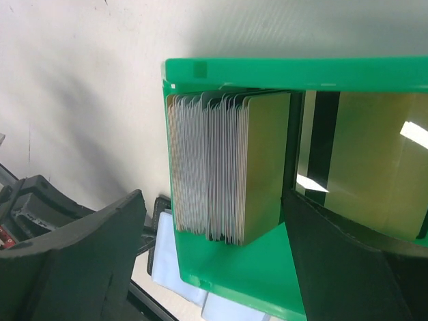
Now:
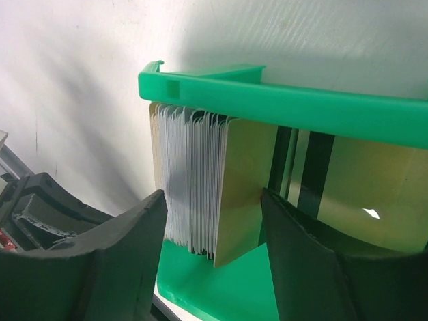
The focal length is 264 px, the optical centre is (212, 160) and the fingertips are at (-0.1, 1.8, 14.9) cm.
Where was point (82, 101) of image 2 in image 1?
[76, 109]
